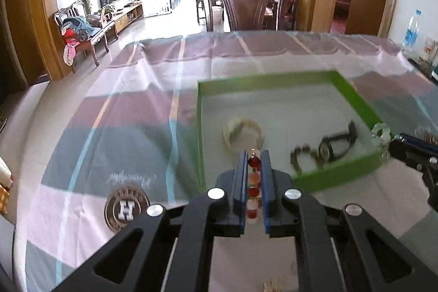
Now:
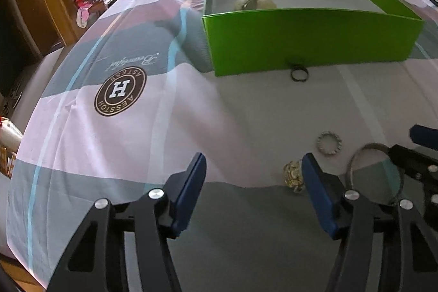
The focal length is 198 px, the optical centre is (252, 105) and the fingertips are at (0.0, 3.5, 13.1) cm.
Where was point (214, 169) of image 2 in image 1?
[217, 285]
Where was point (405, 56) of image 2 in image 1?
[377, 169]
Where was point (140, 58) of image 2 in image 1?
[139, 178]
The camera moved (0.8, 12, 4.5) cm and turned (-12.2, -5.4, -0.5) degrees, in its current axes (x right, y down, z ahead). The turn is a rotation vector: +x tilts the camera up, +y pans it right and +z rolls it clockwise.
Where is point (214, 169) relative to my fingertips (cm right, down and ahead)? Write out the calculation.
Same point in image 1: (217, 285)
Lens distortion: too large to triangulate
Estimated depth ≈ 14.7 cm
Right of the camera ≈ -3.0 cm
Down from the camera ≈ 5.0 cm
Offset = (right, down, depth) − fingertips = (-3.0, 5.0, 14.7) − (0.0, 3.5, 13.1) = (-3.0, 1.5, 1.6) cm
If I closed now, would that point be between the fingertips? no
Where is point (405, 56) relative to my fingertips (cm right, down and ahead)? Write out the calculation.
Same point in image 1: (377, 169)
Lens distortion: too large to triangulate
Estimated depth ≈ 21.8 cm
Right of the camera ≈ 22.2 cm
Down from the camera ≈ -7.1 cm
Offset = (right, down, depth) − fingertips = (22.2, -7.1, 21.8) − (0.0, 3.5, 13.1) = (22.2, -10.6, 8.7) cm
If I closed now, would that point be between the fingertips? no
